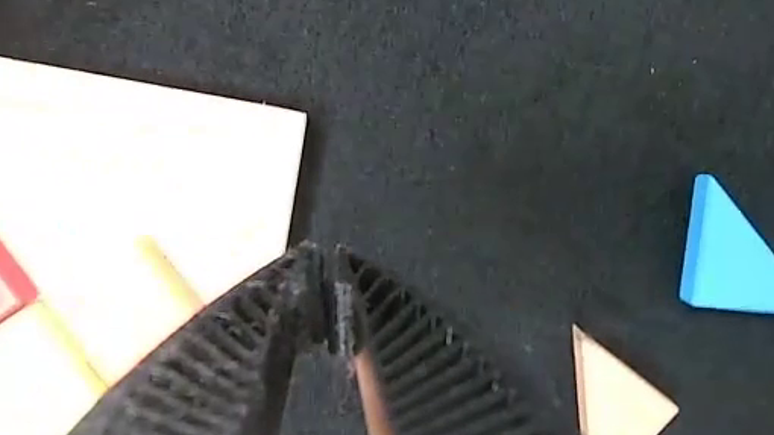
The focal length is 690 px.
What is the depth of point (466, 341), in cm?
10.4
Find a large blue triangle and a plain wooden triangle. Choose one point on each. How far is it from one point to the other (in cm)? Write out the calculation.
Large blue triangle: pixel (732, 270), depth ~ 17.9 cm
Plain wooden triangle: pixel (624, 413), depth ~ 18.8 cm
Difference in the image plane ~ 4.7 cm
Depth difference = 18.8 - 17.9 = 0.9 cm
Distance = sqrt(difference in the image plane**2 + depth difference**2) = sqrt(4.7**2 + 0.9**2) = 4.8 cm
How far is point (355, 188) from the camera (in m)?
0.183
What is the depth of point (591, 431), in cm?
19.0
